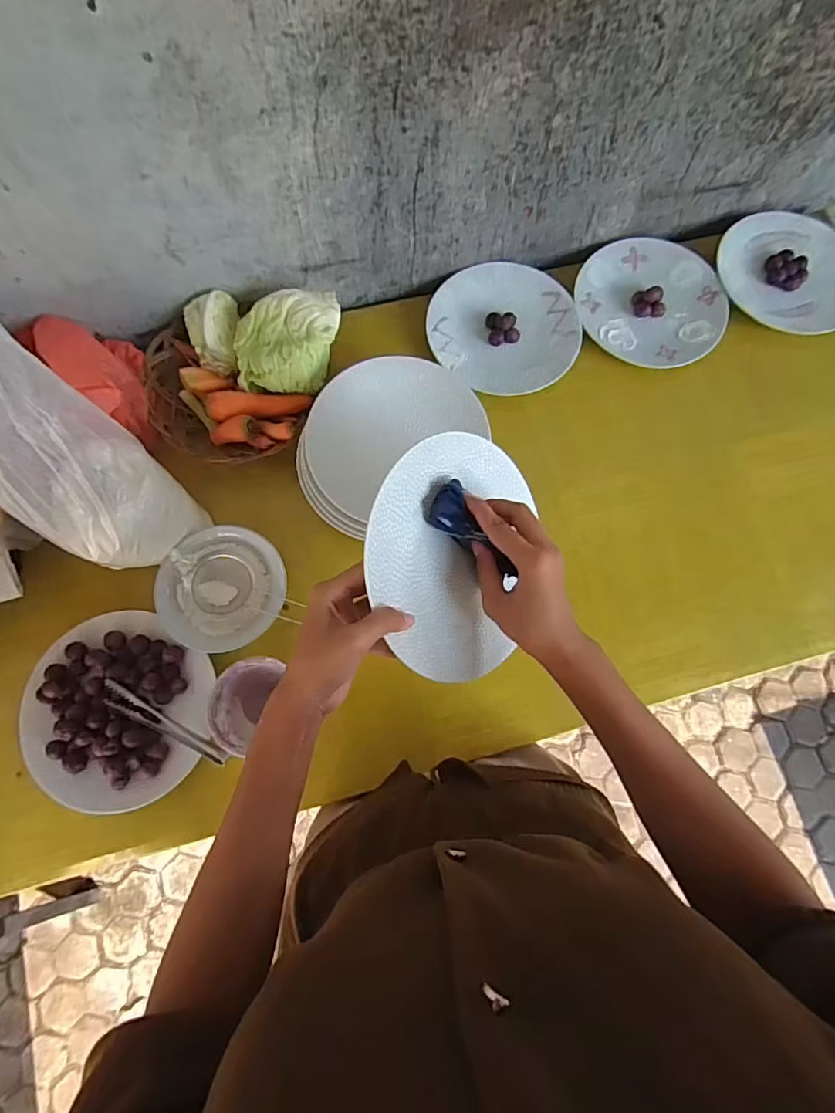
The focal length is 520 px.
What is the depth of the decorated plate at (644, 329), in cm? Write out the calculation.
Endpoints: (575, 303), (729, 303)
Real size ~ 21.1 cm
Size in the image = 729 - 575 = 154 px
Depth = focal length * real size / size in the image = 520 * 21.1 / 154 = 71.2 cm
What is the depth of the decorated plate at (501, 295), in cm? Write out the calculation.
Endpoints: (425, 329), (582, 329)
Real size ~ 21.0 cm
Size in the image = 582 - 425 = 157 px
Depth = focal length * real size / size in the image = 520 * 21.0 / 157 = 69.6 cm
